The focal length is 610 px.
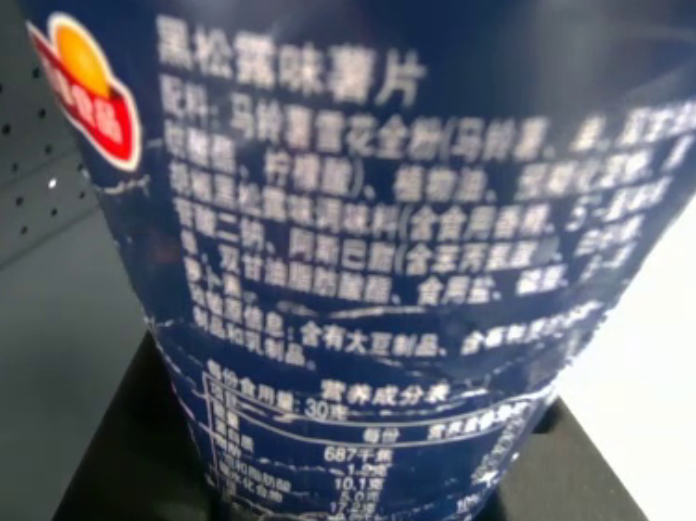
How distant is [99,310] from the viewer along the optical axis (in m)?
0.341

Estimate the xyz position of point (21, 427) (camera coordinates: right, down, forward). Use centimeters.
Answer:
(-15.9, 8.2, 27.6)

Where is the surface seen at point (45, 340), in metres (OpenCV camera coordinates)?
(-0.167, 0.044, 0.315)

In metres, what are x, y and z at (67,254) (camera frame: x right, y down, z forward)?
(-0.176, -0.004, 0.362)

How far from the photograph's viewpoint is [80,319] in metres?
0.333

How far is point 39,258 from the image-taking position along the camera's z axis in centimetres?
35.2

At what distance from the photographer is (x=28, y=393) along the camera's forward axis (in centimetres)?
29.0

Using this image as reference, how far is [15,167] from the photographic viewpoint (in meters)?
0.324

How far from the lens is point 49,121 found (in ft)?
1.076

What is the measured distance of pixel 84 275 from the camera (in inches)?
14.00

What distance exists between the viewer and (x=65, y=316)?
0.330 m

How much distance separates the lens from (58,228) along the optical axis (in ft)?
1.231
